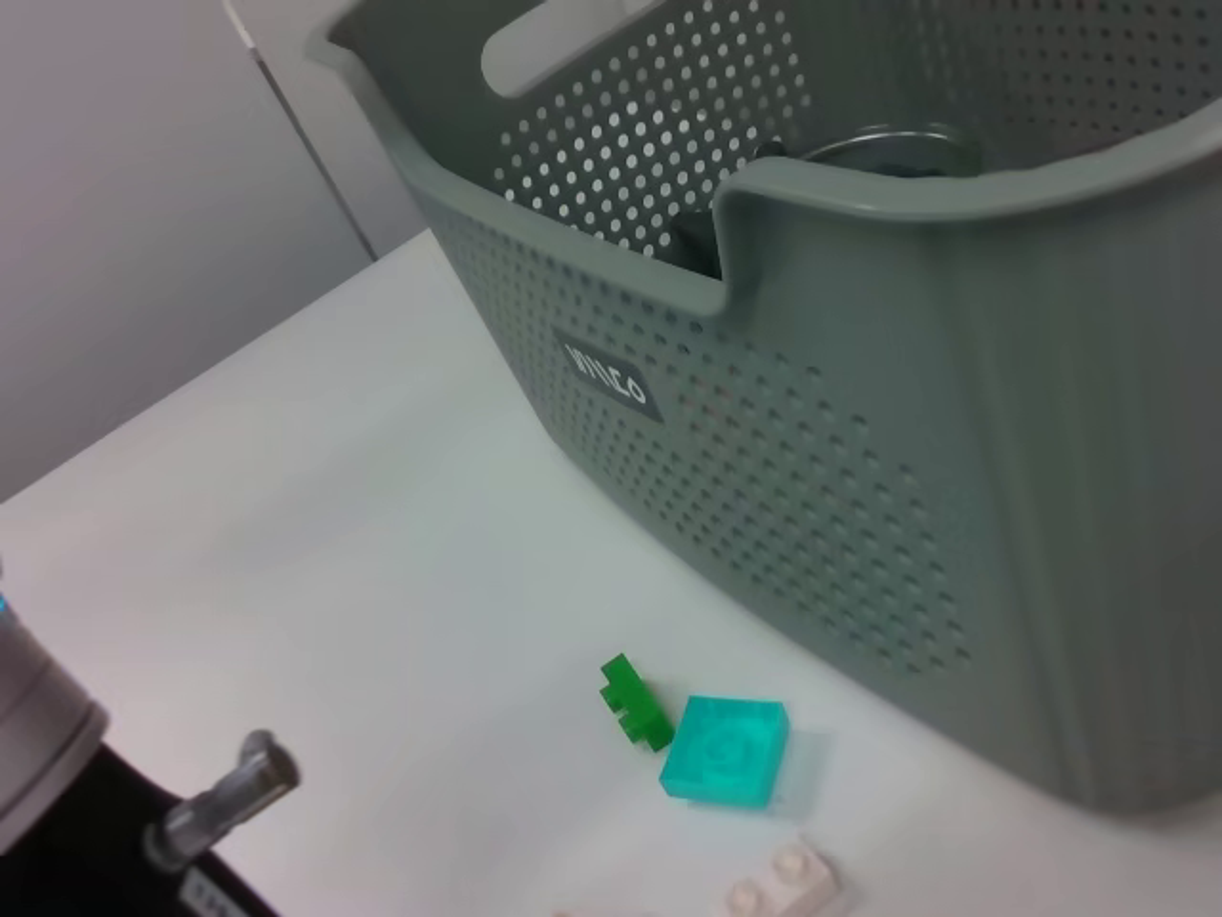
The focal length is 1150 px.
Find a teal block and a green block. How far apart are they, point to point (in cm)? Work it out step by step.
Teal block: pixel (728, 749), depth ≈ 35.1 cm
Green block: pixel (631, 698), depth ≈ 37.5 cm
Gap across the image ≈ 3.1 cm
Depth gap = 37.5 - 35.1 = 2.4 cm
Distance = sqrt(gap across the image^2 + depth gap^2) = sqrt(3.1^2 + 2.4^2) = 3.9 cm
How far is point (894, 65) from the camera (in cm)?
53.9
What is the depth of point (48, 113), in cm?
73.1
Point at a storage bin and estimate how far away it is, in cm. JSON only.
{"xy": [927, 434], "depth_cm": 22.9}
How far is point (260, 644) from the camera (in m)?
0.493
